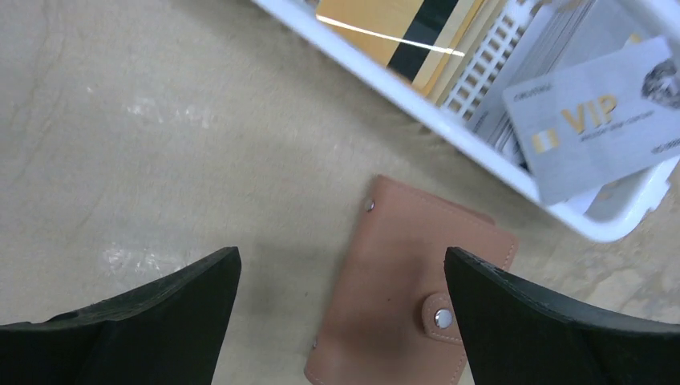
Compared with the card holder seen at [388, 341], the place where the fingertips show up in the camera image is higher.
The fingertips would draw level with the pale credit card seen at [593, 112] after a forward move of 0.05 m.
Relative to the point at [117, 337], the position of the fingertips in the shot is higher.
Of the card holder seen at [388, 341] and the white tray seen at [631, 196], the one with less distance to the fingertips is the card holder.
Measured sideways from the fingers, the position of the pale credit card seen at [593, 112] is 0.11 m to the right.
